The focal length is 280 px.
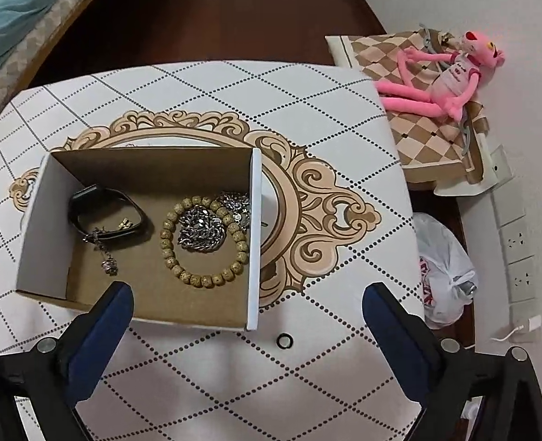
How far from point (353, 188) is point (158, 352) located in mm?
227

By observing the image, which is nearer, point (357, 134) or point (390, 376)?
point (390, 376)

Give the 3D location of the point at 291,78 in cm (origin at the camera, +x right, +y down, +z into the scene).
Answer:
(2.7, -16.7, 30.8)

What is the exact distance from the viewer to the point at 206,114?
28.2cm

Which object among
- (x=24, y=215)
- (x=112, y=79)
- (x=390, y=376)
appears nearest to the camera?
(x=390, y=376)

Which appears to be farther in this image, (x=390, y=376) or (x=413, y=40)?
(x=413, y=40)

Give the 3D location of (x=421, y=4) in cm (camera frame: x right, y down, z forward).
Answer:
(53.3, -71.0, 65.0)

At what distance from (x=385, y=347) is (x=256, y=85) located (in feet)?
0.971

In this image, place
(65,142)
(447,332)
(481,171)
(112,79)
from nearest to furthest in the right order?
(65,142) < (112,79) < (481,171) < (447,332)

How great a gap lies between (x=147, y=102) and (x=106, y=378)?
11.47 inches

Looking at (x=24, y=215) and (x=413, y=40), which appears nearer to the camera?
(x=24, y=215)

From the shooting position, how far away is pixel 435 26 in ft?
2.041

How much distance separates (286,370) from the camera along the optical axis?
20.6 cm

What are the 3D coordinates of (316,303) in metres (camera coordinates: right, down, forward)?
(0.038, 0.068, 0.226)

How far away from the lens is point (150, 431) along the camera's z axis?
175mm

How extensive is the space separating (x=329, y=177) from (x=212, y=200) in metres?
0.112

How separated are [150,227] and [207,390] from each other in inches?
5.82

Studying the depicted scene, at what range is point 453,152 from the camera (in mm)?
558

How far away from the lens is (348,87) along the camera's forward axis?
12.22 inches

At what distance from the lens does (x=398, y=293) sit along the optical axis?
9.13 inches

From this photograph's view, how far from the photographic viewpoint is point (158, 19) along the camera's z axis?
100.8 cm

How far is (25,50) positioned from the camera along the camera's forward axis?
35.7 cm

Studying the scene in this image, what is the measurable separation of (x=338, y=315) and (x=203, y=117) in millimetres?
233
